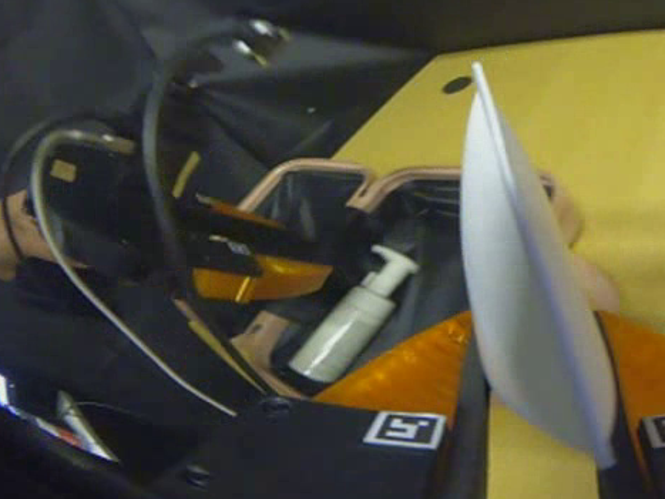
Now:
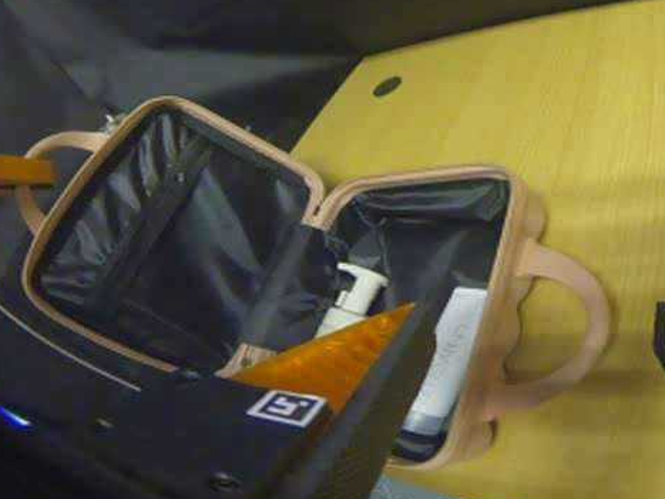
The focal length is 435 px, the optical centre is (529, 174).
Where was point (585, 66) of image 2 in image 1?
[654, 87]
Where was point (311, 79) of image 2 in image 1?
[382, 69]
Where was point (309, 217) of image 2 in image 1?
[355, 199]
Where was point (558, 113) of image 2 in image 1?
[622, 129]
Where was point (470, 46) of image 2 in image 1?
[544, 56]
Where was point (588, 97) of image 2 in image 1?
[653, 117]
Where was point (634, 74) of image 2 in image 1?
out of view
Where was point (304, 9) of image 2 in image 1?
out of view
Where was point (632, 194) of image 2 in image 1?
out of view
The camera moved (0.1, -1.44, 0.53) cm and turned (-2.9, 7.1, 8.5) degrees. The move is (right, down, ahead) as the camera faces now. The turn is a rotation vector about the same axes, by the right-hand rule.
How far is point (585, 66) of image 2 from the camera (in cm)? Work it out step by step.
Match in image 1: (654, 87)
Lens distortion: too large to triangulate
Depth: about 49.4 cm
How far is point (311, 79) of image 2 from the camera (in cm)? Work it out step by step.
Match in image 1: (382, 69)
Lens distortion: too large to triangulate
Depth: about 68.5 cm
